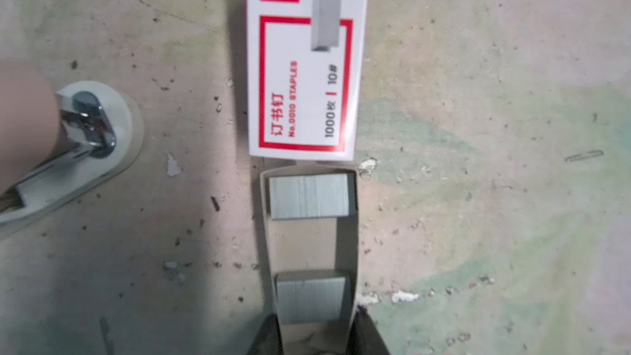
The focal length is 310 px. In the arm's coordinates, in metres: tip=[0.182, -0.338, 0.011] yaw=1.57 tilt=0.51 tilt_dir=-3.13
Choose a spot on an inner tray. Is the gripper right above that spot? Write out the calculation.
Inner tray: pixel (346, 245)
Spot straight below the gripper: (312, 328)
Gap right in the image ≈ 0.010 m
Gap up in the image ≈ 0.023 m
Image right, in the arm's axes = (cos(yaw), sin(yaw)) = (cos(1.57), sin(1.57)) = (0.001, 1.000)
Image up, in the arm's axes = (-sin(yaw), cos(yaw)) = (-1.000, 0.001)
Move = gap right · image right + gap up · image up = 0.010 · (0.001, 1.000) + 0.023 · (-1.000, 0.001) = (-0.023, 0.010) m
Target = tip + move = (0.182, -0.338) + (-0.023, 0.010) = (0.159, -0.328) m
Length of the move = √((-0.023)² + 0.010²) = 0.025 m
Lined up (within 0.02 m)? 0.025 ≥ 0.02, so no
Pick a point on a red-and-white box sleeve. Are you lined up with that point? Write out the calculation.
Red-and-white box sleeve: pixel (305, 51)
Spot straight below the gripper: (312, 328)
Gap right in the image ≈ -0.002 m
Gap up in the image ≈ 0.074 m
Image right, in the arm's axes = (cos(yaw), sin(yaw)) = (cos(1.57), sin(1.57)) = (0.001, 1.000)
Image up, in the arm's axes = (-sin(yaw), cos(yaw)) = (-1.000, 0.001)
Move = gap right · image right + gap up · image up = -0.002 · (0.001, 1.000) + 0.074 · (-1.000, 0.001) = (-0.074, -0.002) m
Target = tip + move = (0.182, -0.338) + (-0.074, -0.002) = (0.108, -0.340) m
Length of the move = √((-0.074)² + (-0.002)²) = 0.074 m
Lined up (within 0.02 m)? 0.074 ≥ 0.02, so no
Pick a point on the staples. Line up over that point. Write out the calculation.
Staples: pixel (308, 196)
Spot straight below the gripper: (312, 328)
Gap right in the image ≈ -0.001 m
Gap up in the image ≈ 0.037 m
Image right, in the arm's axes = (cos(yaw), sin(yaw)) = (cos(1.57), sin(1.57)) = (0.001, 1.000)
Image up, in the arm's axes = (-sin(yaw), cos(yaw)) = (-1.000, 0.001)
Move = gap right · image right + gap up · image up = -0.001 · (0.001, 1.000) + 0.037 · (-1.000, 0.001) = (-0.037, -0.001) m
Target = tip + move = (0.182, -0.338) + (-0.037, -0.001) = (0.145, -0.339) m
Length of the move = √((-0.037)² + (-0.001)²) = 0.037 m
Lined up already (within 0.02 m)? 0.037 ≥ 0.02, so no
